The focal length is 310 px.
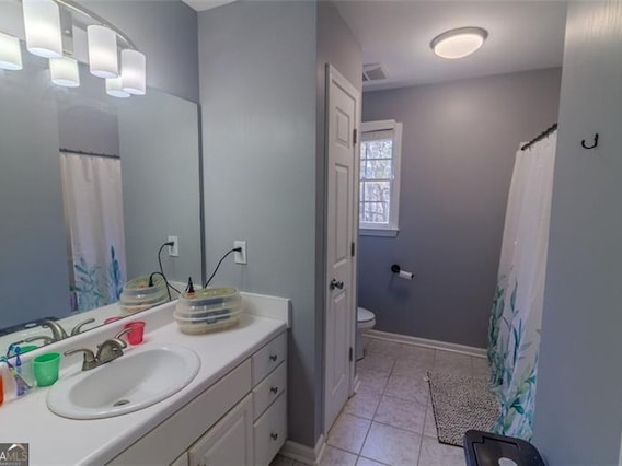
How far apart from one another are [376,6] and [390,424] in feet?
7.97

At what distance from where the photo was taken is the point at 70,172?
1.23m

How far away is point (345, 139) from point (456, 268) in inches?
65.1

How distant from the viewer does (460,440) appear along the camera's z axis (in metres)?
1.81

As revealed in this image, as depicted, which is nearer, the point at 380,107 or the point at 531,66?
the point at 531,66

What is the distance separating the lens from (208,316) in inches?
58.4

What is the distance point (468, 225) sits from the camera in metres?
2.69

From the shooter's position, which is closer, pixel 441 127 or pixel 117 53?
pixel 117 53

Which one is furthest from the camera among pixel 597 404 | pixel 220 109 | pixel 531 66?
pixel 531 66

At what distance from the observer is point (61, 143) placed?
120 cm

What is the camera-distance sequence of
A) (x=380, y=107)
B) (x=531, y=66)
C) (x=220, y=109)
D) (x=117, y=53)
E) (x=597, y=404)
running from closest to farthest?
(x=597, y=404) < (x=117, y=53) < (x=220, y=109) < (x=531, y=66) < (x=380, y=107)

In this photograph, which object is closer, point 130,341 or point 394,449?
point 130,341

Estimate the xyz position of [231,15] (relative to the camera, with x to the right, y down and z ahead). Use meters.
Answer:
(-0.42, -1.14, 1.63)

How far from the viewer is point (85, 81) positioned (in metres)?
1.27

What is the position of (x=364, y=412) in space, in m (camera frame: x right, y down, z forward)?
(0.35, 1.20, 2.05)

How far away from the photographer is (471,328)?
109 inches

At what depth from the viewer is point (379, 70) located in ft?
7.96

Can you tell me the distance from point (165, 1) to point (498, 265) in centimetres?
290

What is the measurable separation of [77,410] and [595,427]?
1345mm

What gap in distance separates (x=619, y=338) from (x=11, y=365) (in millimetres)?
1636

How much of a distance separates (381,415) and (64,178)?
85.4 inches

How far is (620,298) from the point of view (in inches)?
25.4

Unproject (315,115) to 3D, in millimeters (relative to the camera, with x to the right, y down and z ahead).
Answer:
(24, -567, 1486)
